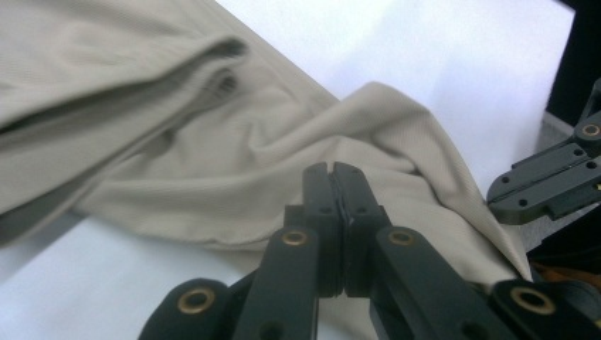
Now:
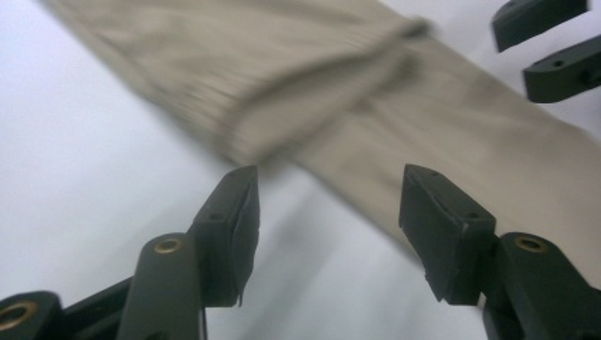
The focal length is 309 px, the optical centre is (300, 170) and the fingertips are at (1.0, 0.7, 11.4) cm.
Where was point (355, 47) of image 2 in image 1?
[142, 69]
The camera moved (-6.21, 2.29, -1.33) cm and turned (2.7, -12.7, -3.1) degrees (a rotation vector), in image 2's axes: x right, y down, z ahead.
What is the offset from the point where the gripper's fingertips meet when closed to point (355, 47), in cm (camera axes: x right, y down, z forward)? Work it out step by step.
Match in image 1: (142, 69)
Lens distortion: small
Without the rotation = (142, 69) rotated by (-2.7, 12.7, 3.1) degrees = (227, 86)
Shift in x = 227 - 355 = -128 px
Pixels from centre = 227 - 300 = -73 px
Depth = (focal length × move right - pixels from centre × move ahead) / shift = (309 × (-6.21) - (-73) × (-1.33)) / (-128) = (-1918.89 - 97.09) / (-128) = -2015.98 / (-128) = 15.7 cm
Right of the camera = (x - centre x) × depth / focal length = (355 - 300) × 15.7 / 309 = 2.8 cm
Down from the camera = (y - centre y) × depth / focal length = (47 - 170) × 15.7 / 309 = -6.2 cm
From the fingertips = (right, down, depth) - fingertips = (2.8, -6.2, 15.7) - (1.0, 0.7, 11.4) = (1.8, -6.9, 4.3) cm
Between the fingers? no
